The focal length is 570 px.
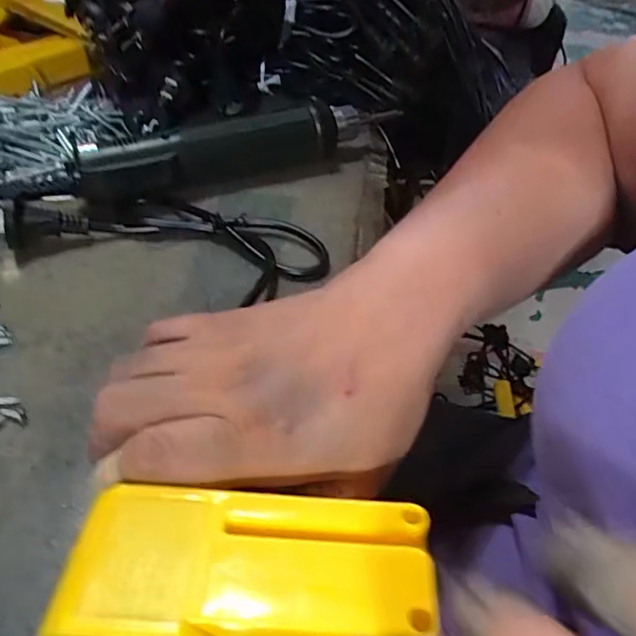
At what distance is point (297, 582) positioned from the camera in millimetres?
167

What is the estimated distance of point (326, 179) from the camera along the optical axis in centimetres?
42.3

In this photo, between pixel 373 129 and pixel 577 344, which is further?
pixel 373 129

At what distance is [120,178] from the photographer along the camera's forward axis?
379mm

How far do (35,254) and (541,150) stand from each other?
0.976ft

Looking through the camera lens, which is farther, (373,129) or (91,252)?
(373,129)

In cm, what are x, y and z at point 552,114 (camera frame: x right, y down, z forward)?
(12.5, -10.9, 30.6)

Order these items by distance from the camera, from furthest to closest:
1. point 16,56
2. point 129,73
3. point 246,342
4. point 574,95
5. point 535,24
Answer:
1. point 535,24
2. point 16,56
3. point 129,73
4. point 574,95
5. point 246,342

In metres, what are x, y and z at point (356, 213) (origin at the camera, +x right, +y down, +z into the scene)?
(0.026, -0.072, 0.394)

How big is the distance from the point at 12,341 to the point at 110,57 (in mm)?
258

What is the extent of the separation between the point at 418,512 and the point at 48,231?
28.7 centimetres

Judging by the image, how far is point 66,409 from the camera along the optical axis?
0.887ft

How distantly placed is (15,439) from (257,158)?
25.4 centimetres

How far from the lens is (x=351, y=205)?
39.9 cm

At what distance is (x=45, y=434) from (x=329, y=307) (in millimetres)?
143

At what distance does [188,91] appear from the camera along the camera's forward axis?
18.70 inches

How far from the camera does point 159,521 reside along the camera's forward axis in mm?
179

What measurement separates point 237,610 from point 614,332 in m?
0.147

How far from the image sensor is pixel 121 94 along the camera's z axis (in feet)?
1.526

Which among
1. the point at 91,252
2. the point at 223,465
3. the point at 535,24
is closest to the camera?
the point at 223,465

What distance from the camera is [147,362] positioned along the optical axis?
220 millimetres

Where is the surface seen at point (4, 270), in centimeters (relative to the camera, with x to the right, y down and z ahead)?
(-19.1, -2.9, 34.8)

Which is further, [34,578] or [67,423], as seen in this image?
[67,423]
